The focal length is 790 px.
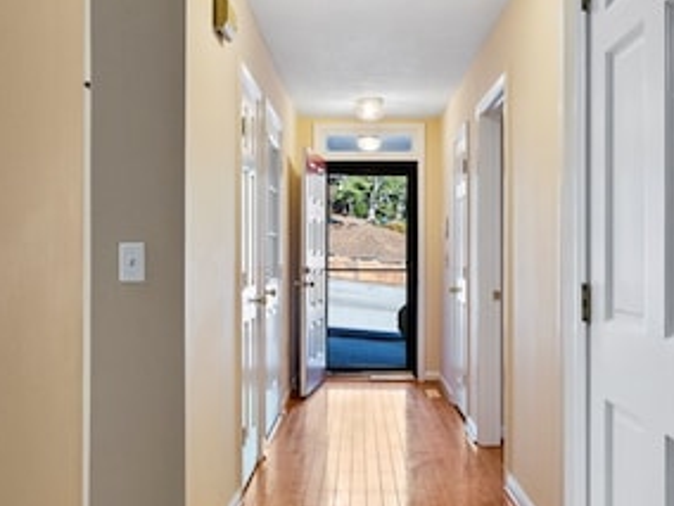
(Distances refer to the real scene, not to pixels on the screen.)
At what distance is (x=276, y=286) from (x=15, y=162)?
4.02m

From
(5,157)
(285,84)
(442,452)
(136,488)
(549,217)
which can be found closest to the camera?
(5,157)

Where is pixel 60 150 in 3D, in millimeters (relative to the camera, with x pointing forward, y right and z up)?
(1341, -463, 170)

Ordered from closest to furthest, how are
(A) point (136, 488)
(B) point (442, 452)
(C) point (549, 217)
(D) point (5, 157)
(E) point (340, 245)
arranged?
(D) point (5, 157) < (A) point (136, 488) < (C) point (549, 217) < (B) point (442, 452) < (E) point (340, 245)

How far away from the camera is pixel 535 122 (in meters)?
3.32

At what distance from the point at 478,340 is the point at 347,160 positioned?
2981 mm

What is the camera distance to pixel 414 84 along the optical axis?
18.7 feet

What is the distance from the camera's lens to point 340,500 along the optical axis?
141 inches

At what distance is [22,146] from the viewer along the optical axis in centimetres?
119

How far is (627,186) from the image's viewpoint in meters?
1.59

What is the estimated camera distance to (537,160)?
3238mm

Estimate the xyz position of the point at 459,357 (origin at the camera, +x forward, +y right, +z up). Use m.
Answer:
(5.66, 0.88, -0.75)

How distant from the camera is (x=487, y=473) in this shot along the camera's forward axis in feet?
13.3

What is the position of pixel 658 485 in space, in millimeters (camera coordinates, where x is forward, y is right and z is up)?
(1404, 577, -418)

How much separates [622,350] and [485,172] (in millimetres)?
3179

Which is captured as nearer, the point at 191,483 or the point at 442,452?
the point at 191,483

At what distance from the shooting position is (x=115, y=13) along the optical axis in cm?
256

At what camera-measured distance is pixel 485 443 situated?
4.64m

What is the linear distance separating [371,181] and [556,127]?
5551mm

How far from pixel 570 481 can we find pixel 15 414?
1.32 metres

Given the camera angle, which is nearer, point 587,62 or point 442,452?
point 587,62

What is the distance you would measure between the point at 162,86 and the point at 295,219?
3.77 metres

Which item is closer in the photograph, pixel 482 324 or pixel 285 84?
pixel 482 324
